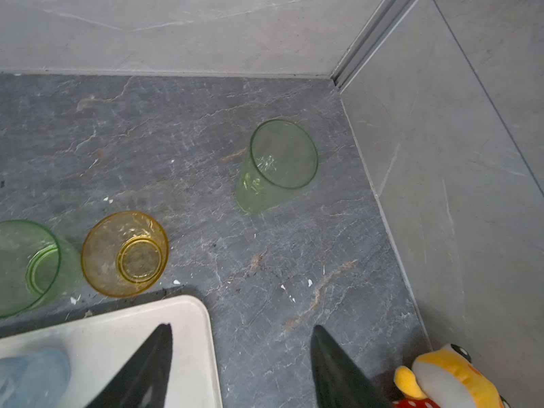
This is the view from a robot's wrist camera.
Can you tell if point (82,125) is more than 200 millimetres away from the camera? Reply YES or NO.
YES
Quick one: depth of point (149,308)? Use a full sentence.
Along the camera's viewing axis, point (149,308) is 285 millimetres out.
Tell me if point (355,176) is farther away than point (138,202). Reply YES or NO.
YES
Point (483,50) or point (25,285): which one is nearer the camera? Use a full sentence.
Looking at point (483,50) and point (25,285), the camera sits closer to point (25,285).
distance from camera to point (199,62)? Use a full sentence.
From where the picture was taken, point (199,62) is about 417 millimetres away.
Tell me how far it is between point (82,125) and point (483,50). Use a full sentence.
Point (483,50) lies at a distance from point (82,125) of about 599 millimetres.
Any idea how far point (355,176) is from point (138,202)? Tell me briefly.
Straight-line distance, point (355,176) to point (138,202): 400 millimetres.
